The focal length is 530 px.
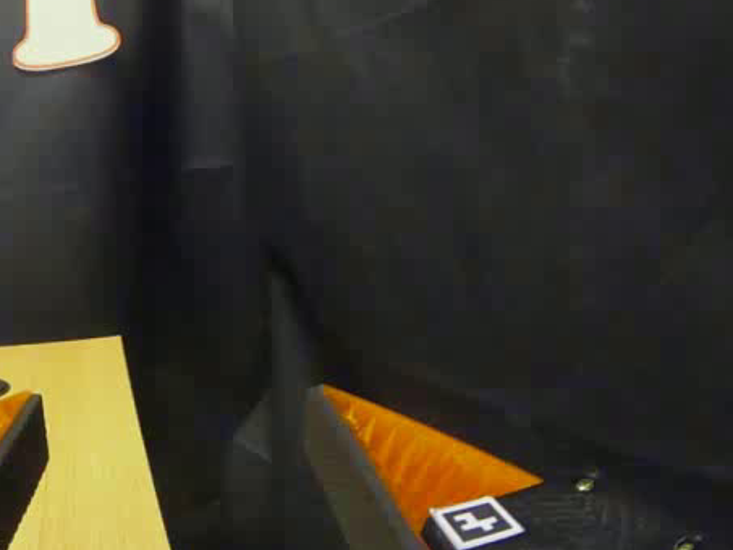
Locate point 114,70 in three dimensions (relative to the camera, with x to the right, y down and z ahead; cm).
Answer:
(-34.8, -33.5, 63.7)

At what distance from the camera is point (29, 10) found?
53.2 centimetres

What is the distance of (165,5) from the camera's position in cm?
66.2

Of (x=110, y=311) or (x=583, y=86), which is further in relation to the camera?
(x=110, y=311)

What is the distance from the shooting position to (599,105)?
54.8 centimetres

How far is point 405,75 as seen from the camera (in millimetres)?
624

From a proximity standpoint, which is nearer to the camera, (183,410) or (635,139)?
(635,139)

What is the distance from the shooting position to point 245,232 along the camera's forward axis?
0.81m

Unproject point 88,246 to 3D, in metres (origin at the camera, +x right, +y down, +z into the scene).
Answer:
(-0.397, -0.039, 0.687)

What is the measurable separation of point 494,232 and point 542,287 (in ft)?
0.32

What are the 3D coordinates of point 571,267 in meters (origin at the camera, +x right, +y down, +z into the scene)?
(0.245, 0.000, 0.594)

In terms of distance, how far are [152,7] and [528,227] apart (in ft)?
2.09

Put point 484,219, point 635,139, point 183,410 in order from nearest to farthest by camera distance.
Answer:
1. point 635,139
2. point 484,219
3. point 183,410

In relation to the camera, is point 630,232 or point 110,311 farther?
point 110,311

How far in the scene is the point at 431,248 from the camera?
26.84 inches

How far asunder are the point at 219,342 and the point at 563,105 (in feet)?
2.13

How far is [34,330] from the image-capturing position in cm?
67.5

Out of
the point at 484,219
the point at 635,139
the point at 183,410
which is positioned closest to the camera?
the point at 635,139

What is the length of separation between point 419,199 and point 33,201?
53.0 centimetres

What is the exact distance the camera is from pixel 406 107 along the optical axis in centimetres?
64.0

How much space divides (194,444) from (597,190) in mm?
779

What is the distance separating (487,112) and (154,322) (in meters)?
0.62

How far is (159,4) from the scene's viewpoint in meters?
0.65
